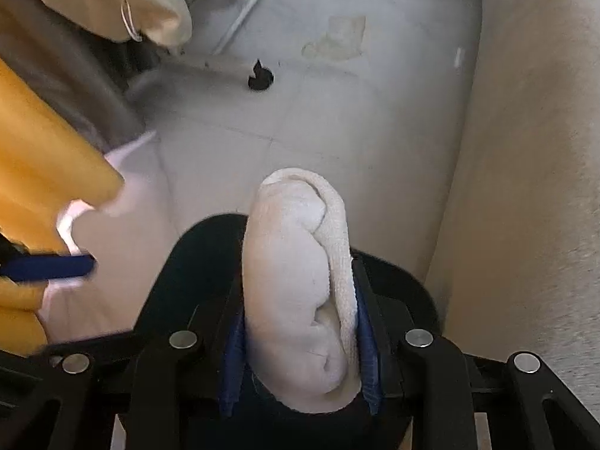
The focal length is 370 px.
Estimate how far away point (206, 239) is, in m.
0.292
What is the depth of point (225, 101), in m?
0.710
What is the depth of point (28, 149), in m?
0.417
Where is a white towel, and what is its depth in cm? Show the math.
Pixel: (296, 250)
Endpoints: (243, 295), (353, 287)
Size in the image = √((353 − 243)² + (295 − 287)²) = 110 px
True size ≈ 2.9 cm
Distance = focal length × true size ÷ size in the image = 370 × 2.9 ÷ 110 = 9.8 cm
